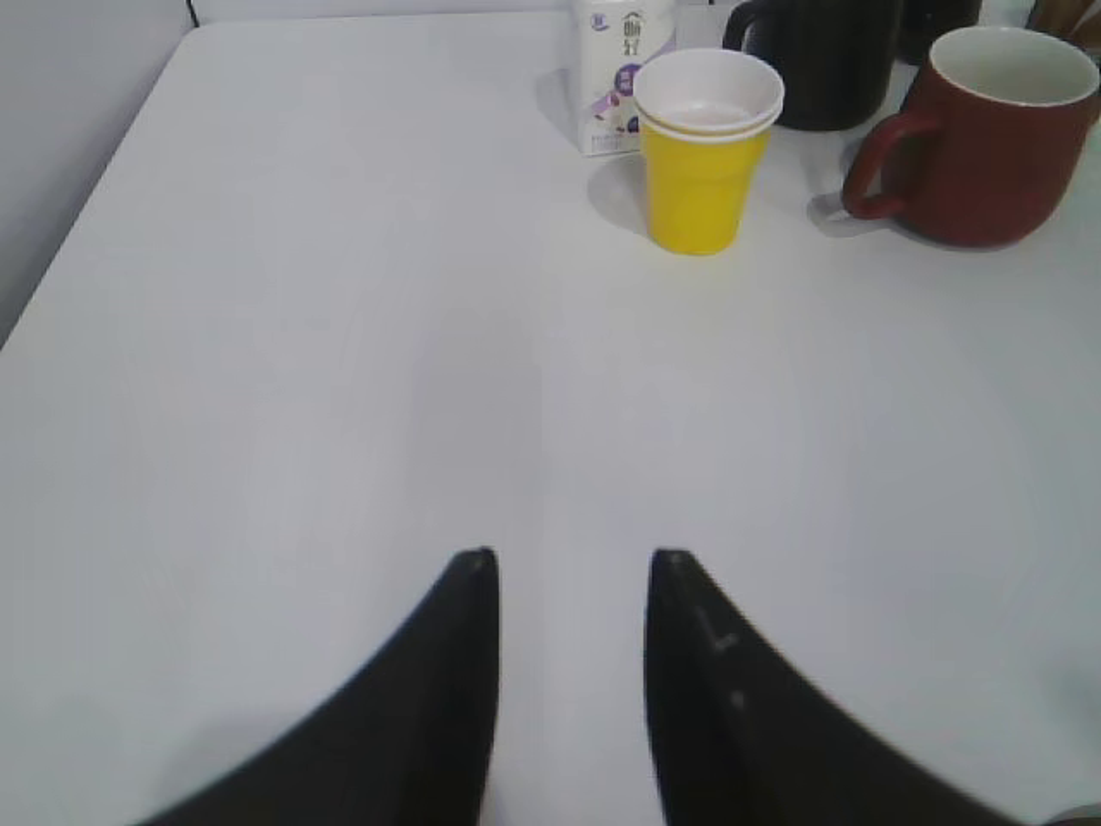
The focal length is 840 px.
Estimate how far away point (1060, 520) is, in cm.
32.7
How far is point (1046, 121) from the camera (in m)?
0.389
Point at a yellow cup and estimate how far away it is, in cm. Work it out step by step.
Location: (709, 104)
Opposite edges: (708, 50), (708, 253)
Apparent size = 253 − 50 = 203 px
Physical size ≈ 10.0 cm
Depth = focal length × physical size / apparent size = 840 × 10.0 / 203 = 41.4 cm
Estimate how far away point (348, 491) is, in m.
0.345
